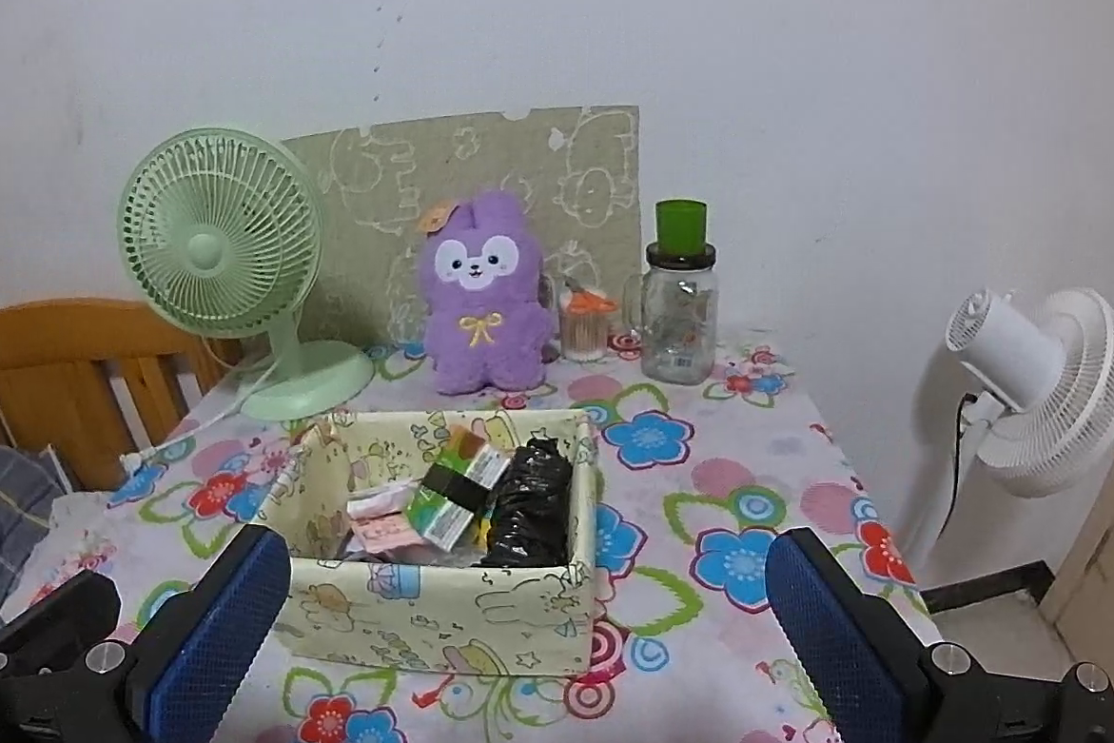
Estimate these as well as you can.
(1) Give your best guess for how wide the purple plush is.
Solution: The purple plush: about 124 mm.
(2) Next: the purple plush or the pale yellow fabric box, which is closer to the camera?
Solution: The pale yellow fabric box is in front.
